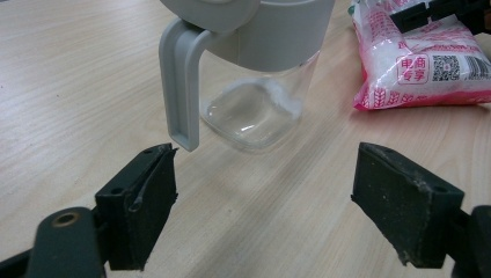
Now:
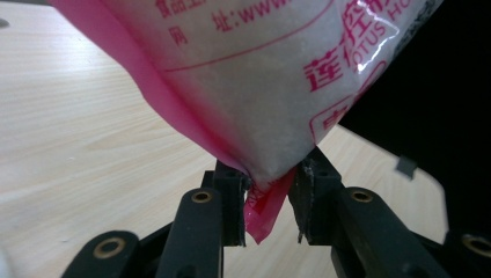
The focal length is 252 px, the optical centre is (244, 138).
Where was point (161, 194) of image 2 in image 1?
[325, 75]
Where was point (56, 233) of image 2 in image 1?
[289, 93]
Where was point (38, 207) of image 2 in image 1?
[272, 84]
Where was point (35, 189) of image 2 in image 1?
[263, 77]
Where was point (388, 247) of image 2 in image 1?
on the gripper
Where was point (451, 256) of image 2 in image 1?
on the gripper
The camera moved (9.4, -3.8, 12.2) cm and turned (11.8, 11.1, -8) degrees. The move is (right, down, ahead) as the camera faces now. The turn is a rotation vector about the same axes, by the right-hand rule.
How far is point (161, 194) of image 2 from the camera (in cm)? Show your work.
In image 1: (325, 75)
Lens distortion: small
With the camera's turn undone = (325, 75) rotated by (-11.8, -11.1, 8) degrees = (276, 137)
Disparity in x = 276 - 161 = 115 px
Pixels from centre = 276 - 244 = 32 px
Depth = (focal length · move right - pixels from centre · move ahead) / disparity = (252 · 9.4 - 32 · 12.2) / 115 = (2368.8 - 390.4) / 115 = 1978.4 / 115 = 17.2 cm
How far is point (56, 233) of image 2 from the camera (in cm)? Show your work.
In image 1: (289, 93)
Lens distortion: small
With the camera's turn undone = (289, 93) rotated by (-11.8, -11.1, 8) degrees = (241, 149)
Disparity in x = 241 - 56 = 185 px
Pixels from centre = 241 - 244 = -3 px
Depth = (focal length · move right - pixels from centre · move ahead) / disparity = (252 · 9.4 - (-3) · 12.2) / 185 = (2368.8 - (-36.6)) / 185 = 2405.4 / 185 = 13.0 cm
